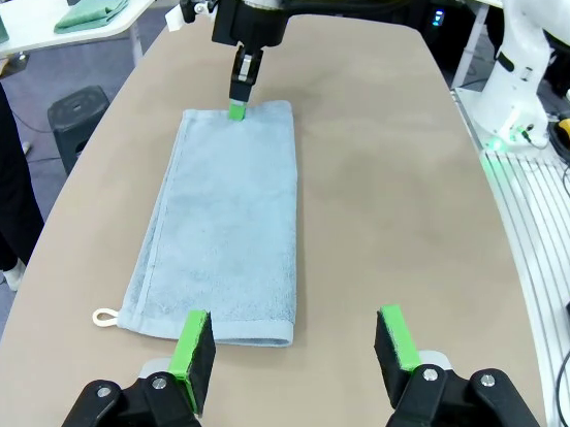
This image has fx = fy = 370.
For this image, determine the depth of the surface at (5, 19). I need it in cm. 96.8
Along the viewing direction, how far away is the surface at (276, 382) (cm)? 31.8
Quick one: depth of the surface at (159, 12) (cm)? 296.6
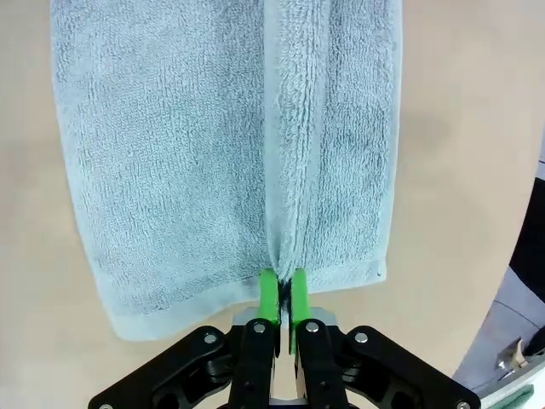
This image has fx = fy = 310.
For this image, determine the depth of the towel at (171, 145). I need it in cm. 14.0
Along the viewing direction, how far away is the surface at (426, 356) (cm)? 24.9
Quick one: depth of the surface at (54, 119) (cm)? 12.5
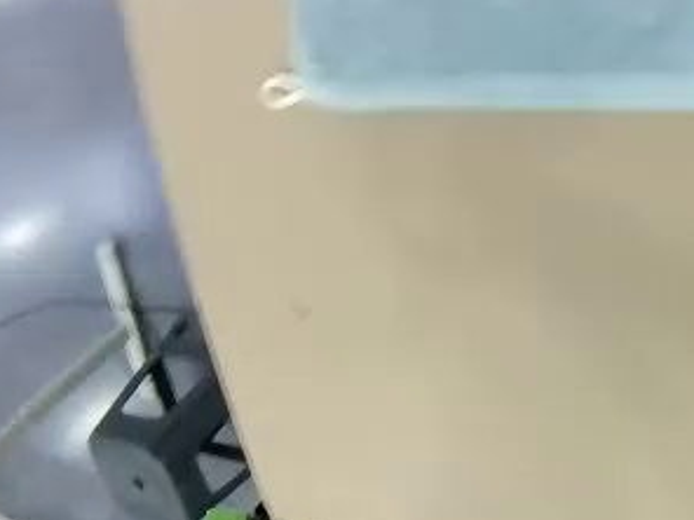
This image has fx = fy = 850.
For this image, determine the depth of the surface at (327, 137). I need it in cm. 55.7
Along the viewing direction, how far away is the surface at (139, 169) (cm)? 201.2
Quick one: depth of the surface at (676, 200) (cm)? 45.5
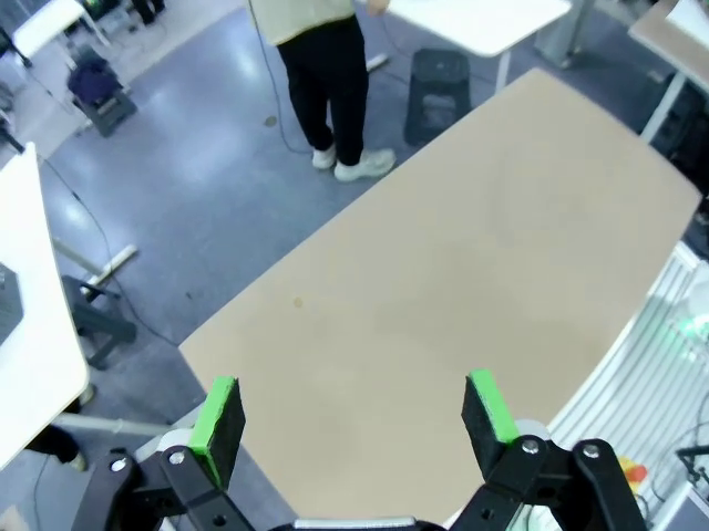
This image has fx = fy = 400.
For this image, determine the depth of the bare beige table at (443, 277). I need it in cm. 77.0
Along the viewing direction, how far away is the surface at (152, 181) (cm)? 219.5
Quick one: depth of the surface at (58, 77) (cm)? 299.1
